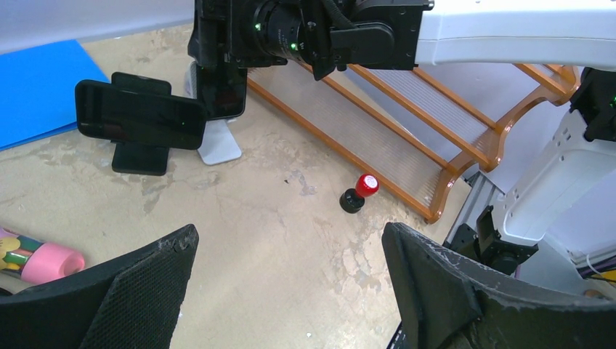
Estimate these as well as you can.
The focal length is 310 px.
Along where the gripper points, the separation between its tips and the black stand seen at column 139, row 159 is two hundred thirty-nine millimetres.
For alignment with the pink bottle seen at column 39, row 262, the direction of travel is left.
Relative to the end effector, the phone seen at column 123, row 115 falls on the left.
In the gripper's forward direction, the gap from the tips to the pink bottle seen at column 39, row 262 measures sixty-five millimetres.
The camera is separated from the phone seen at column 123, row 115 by three hundred ninety-two millimetres.
